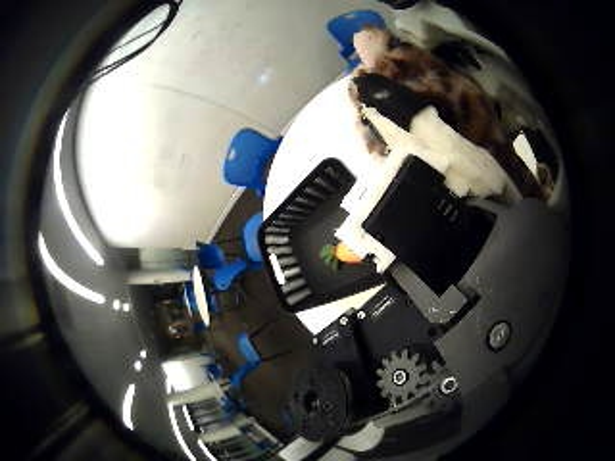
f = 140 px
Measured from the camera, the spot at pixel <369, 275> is 34.0 cm away.
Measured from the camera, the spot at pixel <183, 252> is 427.5 cm away.
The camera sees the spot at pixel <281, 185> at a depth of 61.5 cm.
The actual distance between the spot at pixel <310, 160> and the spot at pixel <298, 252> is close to 34.8 cm.
